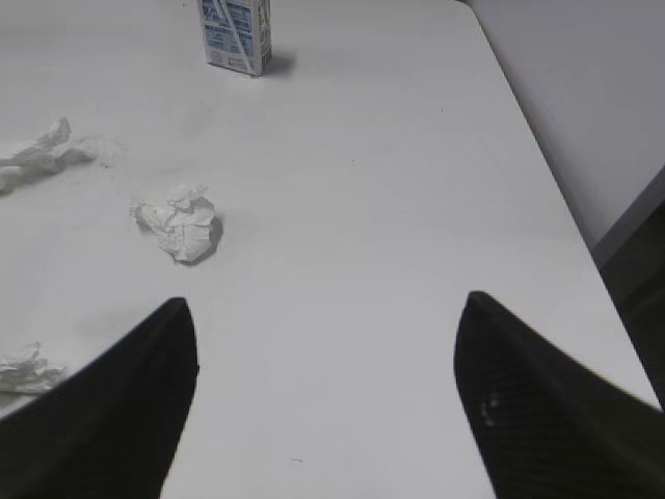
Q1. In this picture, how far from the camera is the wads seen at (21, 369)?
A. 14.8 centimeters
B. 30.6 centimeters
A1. B

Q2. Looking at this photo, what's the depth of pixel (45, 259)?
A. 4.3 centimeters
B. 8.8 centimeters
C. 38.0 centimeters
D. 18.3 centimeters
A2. C

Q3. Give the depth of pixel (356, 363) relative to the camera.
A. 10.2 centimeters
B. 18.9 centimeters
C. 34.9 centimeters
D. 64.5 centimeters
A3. C

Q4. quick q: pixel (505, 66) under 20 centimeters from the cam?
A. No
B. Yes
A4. A

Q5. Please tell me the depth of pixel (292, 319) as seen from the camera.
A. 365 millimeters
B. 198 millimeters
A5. A

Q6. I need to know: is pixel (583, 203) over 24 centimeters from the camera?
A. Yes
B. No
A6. A

